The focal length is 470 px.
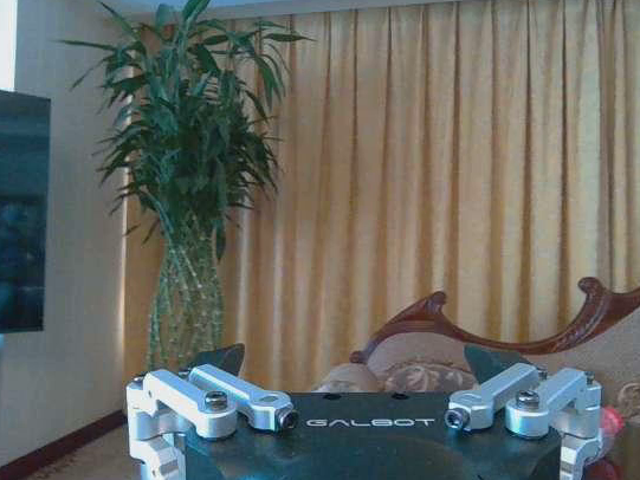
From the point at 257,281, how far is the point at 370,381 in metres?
1.09

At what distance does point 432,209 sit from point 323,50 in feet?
3.44

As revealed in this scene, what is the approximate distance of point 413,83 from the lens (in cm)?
240.5

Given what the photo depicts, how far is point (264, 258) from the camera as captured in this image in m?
2.57

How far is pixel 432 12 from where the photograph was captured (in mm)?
2397

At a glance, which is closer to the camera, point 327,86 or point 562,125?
point 562,125

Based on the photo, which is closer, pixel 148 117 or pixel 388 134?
pixel 148 117

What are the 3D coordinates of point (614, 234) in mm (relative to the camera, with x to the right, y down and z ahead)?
(1395, -25, 2153)

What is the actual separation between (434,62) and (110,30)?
1782mm

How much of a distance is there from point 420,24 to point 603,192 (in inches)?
48.82

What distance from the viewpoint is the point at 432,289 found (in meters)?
2.34

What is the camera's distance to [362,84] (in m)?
2.47

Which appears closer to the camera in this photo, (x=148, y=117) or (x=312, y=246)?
(x=148, y=117)

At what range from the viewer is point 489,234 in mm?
2284

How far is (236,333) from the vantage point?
2.53 metres

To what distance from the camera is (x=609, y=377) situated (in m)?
1.58

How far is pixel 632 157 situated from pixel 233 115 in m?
1.85

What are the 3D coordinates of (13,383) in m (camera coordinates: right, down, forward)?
(-1.346, 0.633, 2.057)

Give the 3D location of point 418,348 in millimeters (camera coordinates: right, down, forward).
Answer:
(374, 412, 1754)

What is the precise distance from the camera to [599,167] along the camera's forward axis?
214.4 cm

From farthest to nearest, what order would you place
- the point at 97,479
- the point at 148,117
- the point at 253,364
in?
the point at 253,364 → the point at 97,479 → the point at 148,117

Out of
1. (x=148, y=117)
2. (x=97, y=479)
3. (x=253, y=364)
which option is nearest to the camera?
(x=148, y=117)

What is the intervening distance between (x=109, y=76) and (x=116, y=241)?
0.94 metres
